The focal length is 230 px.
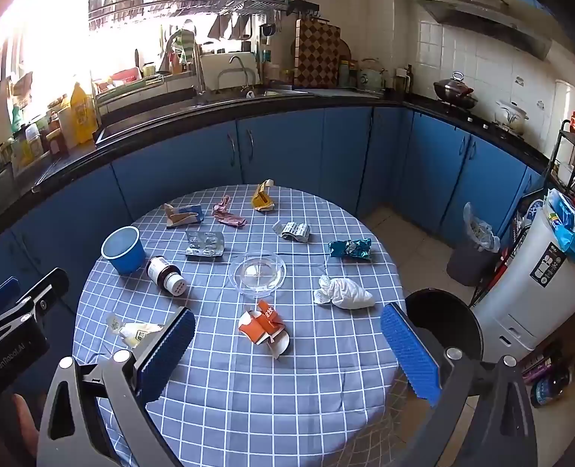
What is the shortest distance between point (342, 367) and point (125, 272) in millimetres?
392

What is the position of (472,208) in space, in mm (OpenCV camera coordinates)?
(1096, -157, 1040)

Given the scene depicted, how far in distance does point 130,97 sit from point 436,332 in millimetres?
1391

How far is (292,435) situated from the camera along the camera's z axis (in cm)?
18.2

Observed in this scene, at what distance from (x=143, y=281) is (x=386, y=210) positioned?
5.235 feet

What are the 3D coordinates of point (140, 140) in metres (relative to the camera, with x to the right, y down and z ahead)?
(-0.372, -0.239, 0.464)

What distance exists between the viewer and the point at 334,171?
1.05 metres

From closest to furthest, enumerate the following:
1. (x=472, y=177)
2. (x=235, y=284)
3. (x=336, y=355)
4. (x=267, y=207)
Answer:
1. (x=336, y=355)
2. (x=235, y=284)
3. (x=267, y=207)
4. (x=472, y=177)

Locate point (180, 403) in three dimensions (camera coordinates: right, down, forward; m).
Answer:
(-0.130, 0.204, 0.201)

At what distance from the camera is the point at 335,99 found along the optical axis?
813 mm

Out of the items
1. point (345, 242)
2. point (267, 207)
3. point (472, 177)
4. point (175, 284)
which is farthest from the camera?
point (472, 177)

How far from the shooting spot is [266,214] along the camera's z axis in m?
0.48

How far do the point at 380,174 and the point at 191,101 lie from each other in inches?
45.62

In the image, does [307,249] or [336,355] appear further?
[307,249]

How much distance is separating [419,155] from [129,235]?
147.7cm

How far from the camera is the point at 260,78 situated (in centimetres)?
101.0

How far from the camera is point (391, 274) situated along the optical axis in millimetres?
360

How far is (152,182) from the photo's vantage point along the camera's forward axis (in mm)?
544

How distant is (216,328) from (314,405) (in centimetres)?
16.7

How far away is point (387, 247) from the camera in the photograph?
1295 millimetres

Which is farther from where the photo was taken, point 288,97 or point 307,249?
point 288,97

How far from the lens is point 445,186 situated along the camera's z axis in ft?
3.74

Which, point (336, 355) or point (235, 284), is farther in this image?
point (235, 284)
